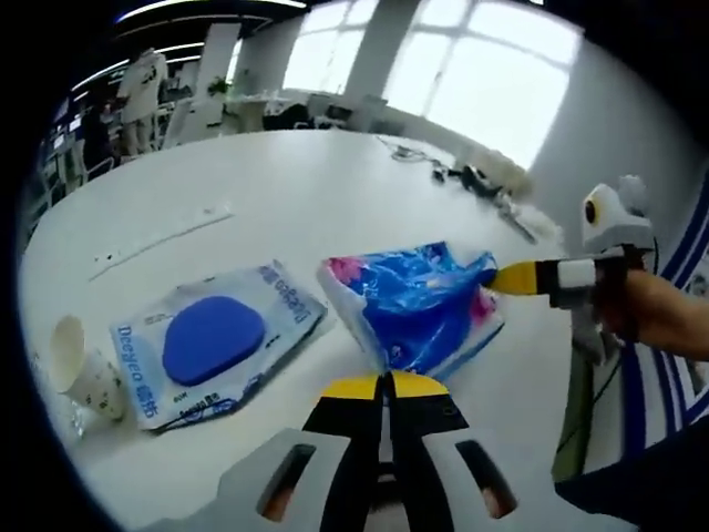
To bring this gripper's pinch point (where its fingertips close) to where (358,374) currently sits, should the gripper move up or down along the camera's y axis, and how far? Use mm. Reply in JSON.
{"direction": "down", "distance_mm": 42}

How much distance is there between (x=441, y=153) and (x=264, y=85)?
416.6cm

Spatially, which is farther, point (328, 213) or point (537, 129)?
point (537, 129)

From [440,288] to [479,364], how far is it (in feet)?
0.504

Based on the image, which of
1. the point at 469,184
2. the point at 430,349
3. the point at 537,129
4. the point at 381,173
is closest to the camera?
the point at 430,349

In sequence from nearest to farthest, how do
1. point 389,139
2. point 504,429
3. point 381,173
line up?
point 504,429 < point 381,173 < point 389,139

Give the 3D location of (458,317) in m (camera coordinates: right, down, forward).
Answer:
(0.056, 0.030, 0.156)

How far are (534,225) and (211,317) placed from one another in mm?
1022

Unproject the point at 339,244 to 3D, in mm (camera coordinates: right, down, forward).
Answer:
(-55, -43, 336)

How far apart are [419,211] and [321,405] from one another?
48.4 cm

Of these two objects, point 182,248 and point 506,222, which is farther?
point 506,222

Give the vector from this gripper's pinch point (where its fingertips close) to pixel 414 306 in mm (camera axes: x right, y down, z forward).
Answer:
(25, -31, 18)

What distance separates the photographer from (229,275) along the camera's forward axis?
0.720ft

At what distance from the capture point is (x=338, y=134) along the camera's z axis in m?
0.942

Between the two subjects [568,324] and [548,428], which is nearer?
[548,428]

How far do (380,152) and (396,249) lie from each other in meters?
0.654

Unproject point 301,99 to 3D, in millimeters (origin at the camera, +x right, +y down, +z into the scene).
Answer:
(-1106, -2554, 2614)

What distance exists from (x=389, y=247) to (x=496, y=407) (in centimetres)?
27.4

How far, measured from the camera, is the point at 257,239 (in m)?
0.293

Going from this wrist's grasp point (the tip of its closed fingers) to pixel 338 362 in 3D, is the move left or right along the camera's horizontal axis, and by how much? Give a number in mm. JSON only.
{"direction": "left", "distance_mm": 34}

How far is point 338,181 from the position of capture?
509mm

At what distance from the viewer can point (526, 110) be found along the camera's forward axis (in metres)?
1.339

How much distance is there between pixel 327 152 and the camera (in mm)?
671

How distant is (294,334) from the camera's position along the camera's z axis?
0.197m

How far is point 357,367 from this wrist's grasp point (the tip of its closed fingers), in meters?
0.094

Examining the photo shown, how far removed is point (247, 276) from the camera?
0.229 m

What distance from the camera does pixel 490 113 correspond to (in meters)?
1.570
